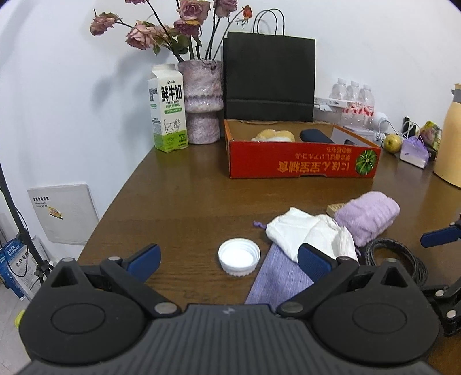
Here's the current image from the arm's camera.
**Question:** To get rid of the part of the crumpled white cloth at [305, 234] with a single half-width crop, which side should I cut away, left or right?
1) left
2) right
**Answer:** 2) right

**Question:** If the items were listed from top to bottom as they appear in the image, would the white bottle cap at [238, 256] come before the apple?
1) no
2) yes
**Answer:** 1) no

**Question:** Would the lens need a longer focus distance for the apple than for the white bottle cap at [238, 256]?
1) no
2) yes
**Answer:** 2) yes

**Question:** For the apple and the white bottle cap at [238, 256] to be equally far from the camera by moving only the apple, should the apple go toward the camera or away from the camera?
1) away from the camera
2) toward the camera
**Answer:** 2) toward the camera

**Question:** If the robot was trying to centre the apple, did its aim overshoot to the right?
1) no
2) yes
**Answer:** 1) no

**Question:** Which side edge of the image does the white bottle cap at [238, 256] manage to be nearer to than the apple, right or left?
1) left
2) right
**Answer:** 1) left

